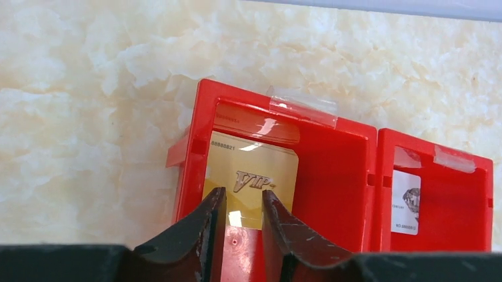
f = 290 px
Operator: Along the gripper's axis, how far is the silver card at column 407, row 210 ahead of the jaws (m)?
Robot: Approx. 0.051m
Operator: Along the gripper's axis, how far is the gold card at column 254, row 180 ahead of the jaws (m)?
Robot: Approx. 0.039m
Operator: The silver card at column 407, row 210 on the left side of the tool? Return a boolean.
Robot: False
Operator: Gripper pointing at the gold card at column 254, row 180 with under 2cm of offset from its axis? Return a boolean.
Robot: False
